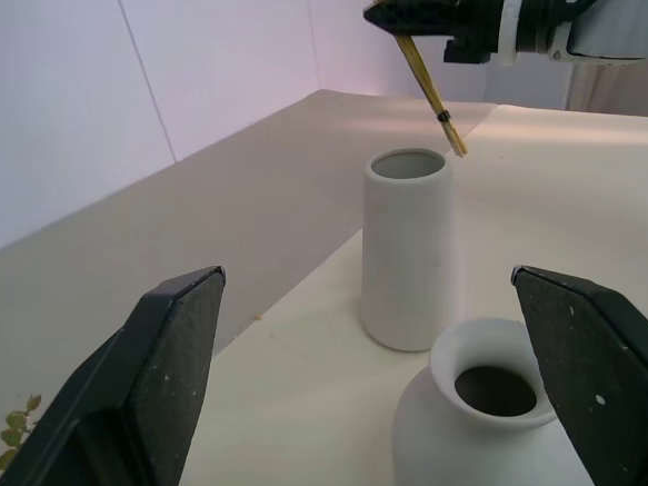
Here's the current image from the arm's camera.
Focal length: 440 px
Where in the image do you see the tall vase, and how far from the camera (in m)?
<407, 249>, 0.281m
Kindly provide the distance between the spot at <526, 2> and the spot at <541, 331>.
about 0.238m
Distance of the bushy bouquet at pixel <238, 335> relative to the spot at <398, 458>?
not found
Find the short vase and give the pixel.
<491, 427>
